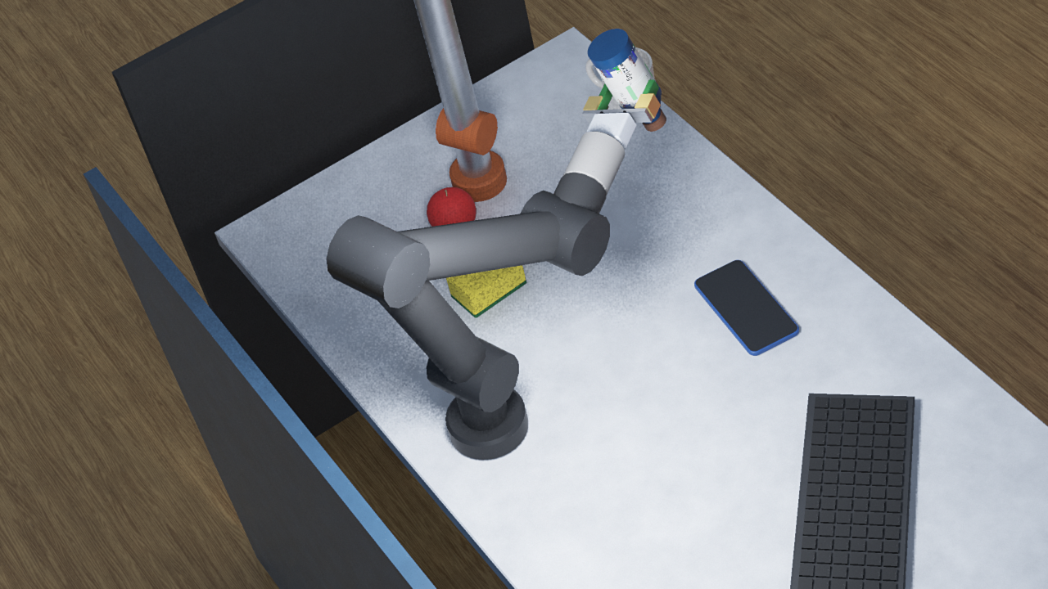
> distance from camera to the phone near (746,307)?
About 2.63 m.
> Along the viewing direction, how far away is pixel (612,104)?
2.89 m.
> So how far is pixel (744,303) from the sponge near (485,288)?
Around 0.34 m, point to point.
> From where this photo was taken, how far away is the keyboard near (854,492)?
2.40 m, roughly.
> Need to know if the bottle near (623,71) is further from the camera than pixel (570,137).
No.
> If I'm looking through this camera, how far away is the sponge near (485,288)?
Roughly 2.68 m from the viewpoint.
> Let me know the depth of pixel (744,303).
2.63 m from the camera.
> What is the distance between the camera and pixel (612,116)?
The camera is 2.49 m from pixel (612,116).
